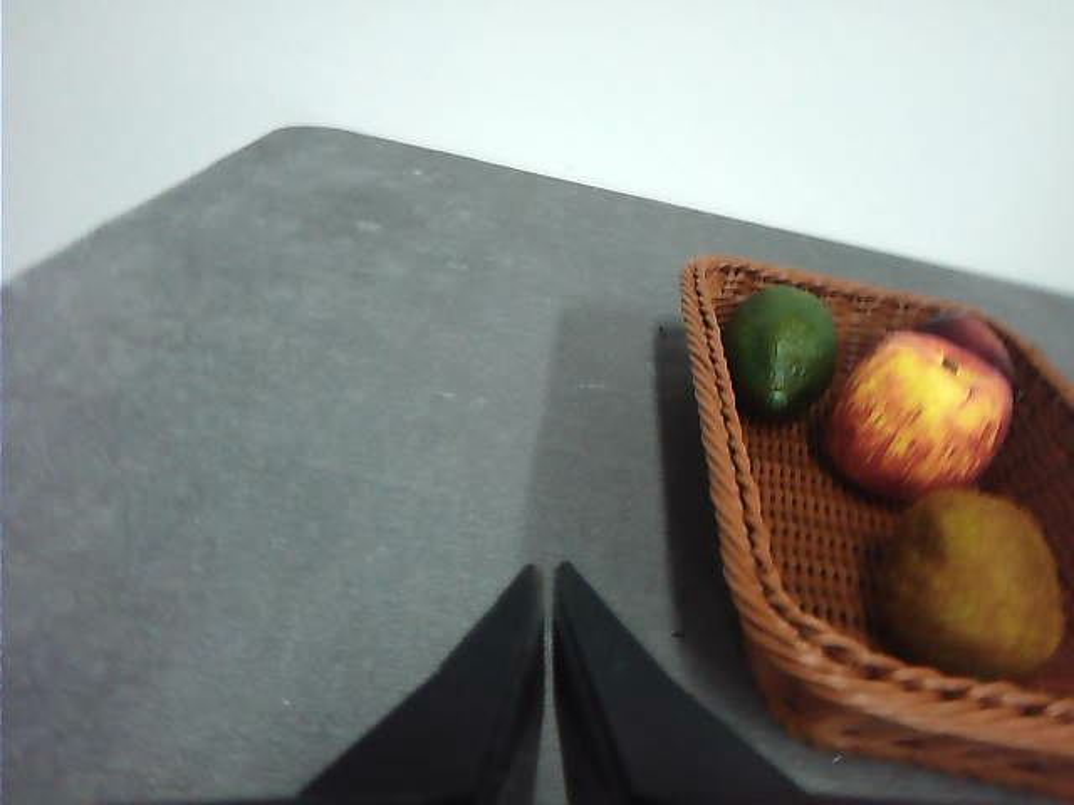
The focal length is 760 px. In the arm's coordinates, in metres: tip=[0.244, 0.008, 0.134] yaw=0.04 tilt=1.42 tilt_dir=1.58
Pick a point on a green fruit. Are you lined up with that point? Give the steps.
Green fruit: at (781, 334)
Where the gripper would land if lowered vertically: below the image
Error right in the image ~ 0.122 m
Error up in the image ~ 0.243 m
Image right, in the arm's axes = (cos(yaw), sin(yaw)) = (cos(0.04), sin(0.04)) = (0.999, 0.040)
Image up, in the arm's axes = (-sin(yaw), cos(yaw)) = (-0.040, 0.999)
Move = error right * image right + error up * image up = 0.122 * (0.999, 0.040) + 0.243 * (-0.040, 0.999) = (0.112, 0.248) m
Target = tip + move = (0.244, 0.008) + (0.112, 0.248) = (0.356, 0.256) m
Length of the move = sqrt(0.112**2 + 0.248**2) = 0.272 m
Lined up (within 0.02 m)? 0.272 >= 0.02, so no
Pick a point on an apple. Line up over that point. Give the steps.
Apple: at (918, 420)
Where the gripper would land if lowered vertically: below the image
Error right in the image ~ 0.162 m
Error up in the image ~ 0.179 m
Image right, in the arm's axes = (cos(yaw), sin(yaw)) = (cos(0.04), sin(0.04)) = (0.999, 0.040)
Image up, in the arm's axes = (-sin(yaw), cos(yaw)) = (-0.040, 0.999)
Move = error right * image right + error up * image up = 0.162 * (0.999, 0.040) + 0.179 * (-0.040, 0.999) = (0.155, 0.185) m
Target = tip + move = (0.244, 0.008) + (0.155, 0.185) = (0.399, 0.193) m
Length of the move = sqrt(0.155**2 + 0.185**2) = 0.241 m
Lined up before the move (within 0.02 m)? 0.241 >= 0.02, so no
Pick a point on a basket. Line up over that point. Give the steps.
Basket: at (799, 535)
Where the gripper would land if lowered vertically: below the image
Error right in the image ~ 0.124 m
Error up in the image ~ 0.158 m
Image right, in the arm's axes = (cos(yaw), sin(yaw)) = (cos(0.04), sin(0.04)) = (0.999, 0.040)
Image up, in the arm's axes = (-sin(yaw), cos(yaw)) = (-0.040, 0.999)
Move = error right * image right + error up * image up = 0.124 * (0.999, 0.040) + 0.158 * (-0.040, 0.999) = (0.118, 0.163) m
Target = tip + move = (0.244, 0.008) + (0.118, 0.163) = (0.362, 0.171) m
Length of the move = sqrt(0.118**2 + 0.163**2) = 0.201 m
Lined up before the move (within 0.02 m)? 0.201 >= 0.02, so no
